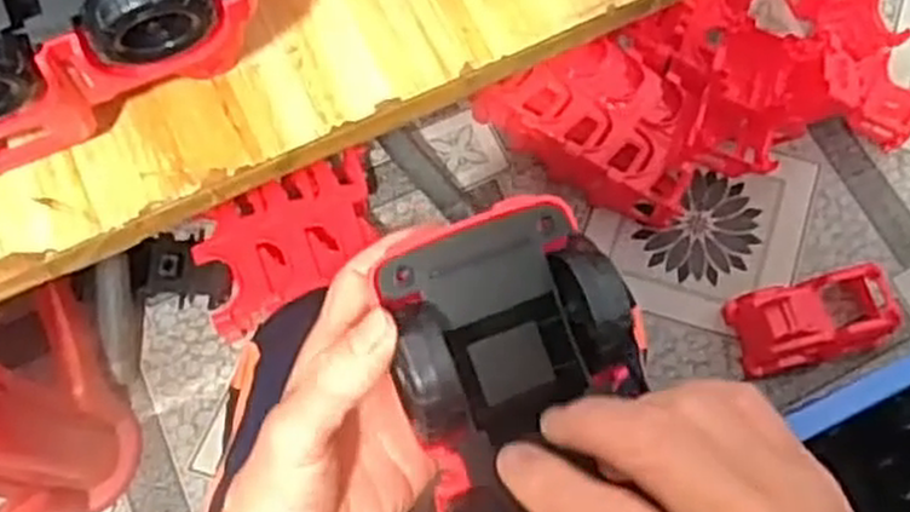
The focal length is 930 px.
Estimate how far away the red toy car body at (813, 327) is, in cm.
93.5
